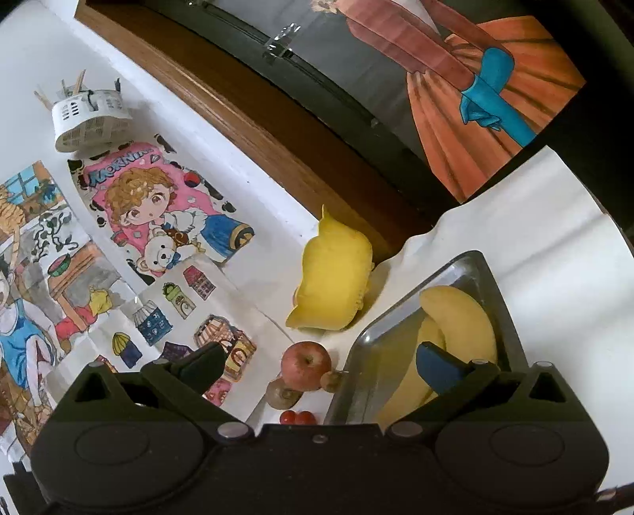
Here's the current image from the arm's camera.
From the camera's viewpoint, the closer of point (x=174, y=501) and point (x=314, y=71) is point (x=174, y=501).
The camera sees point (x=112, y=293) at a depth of 390 mm.
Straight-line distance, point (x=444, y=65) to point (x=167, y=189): 721 mm.
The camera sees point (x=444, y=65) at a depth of 565 mm.
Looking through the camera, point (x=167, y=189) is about 535 mm away.
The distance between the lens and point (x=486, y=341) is 172 mm.
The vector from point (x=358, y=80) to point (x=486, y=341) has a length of 720 mm.
